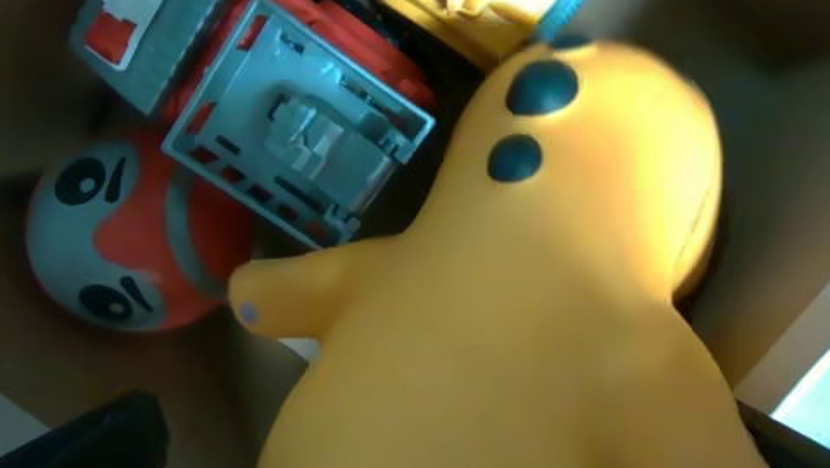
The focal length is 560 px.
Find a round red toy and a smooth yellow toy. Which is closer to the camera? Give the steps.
Round red toy: at (123, 242), depth ≈ 14.1 cm
Smooth yellow toy: at (556, 311), depth ≈ 8.8 cm
Compare the depths: 8.8 < 14.1
Answer: smooth yellow toy
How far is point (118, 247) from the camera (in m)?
0.141
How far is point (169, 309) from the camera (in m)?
0.150
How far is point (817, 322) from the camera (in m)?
0.105
